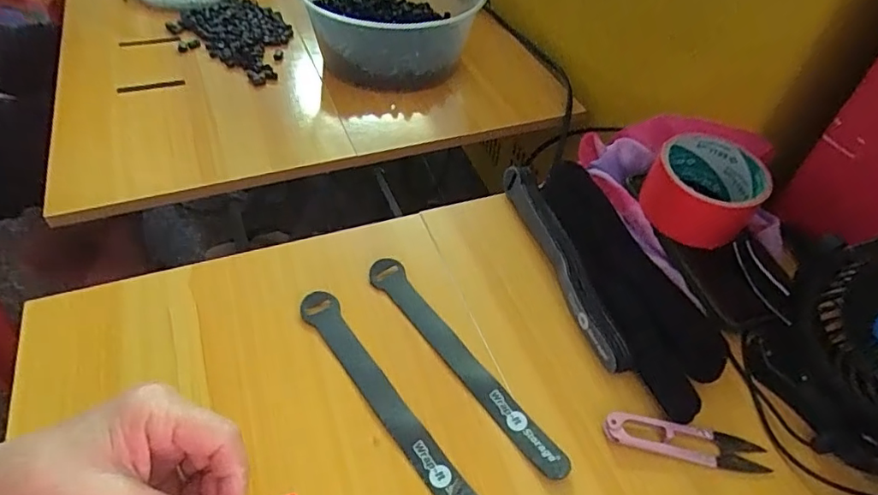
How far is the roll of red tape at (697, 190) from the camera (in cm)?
44.2
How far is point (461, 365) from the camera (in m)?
0.369
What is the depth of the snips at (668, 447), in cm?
33.6
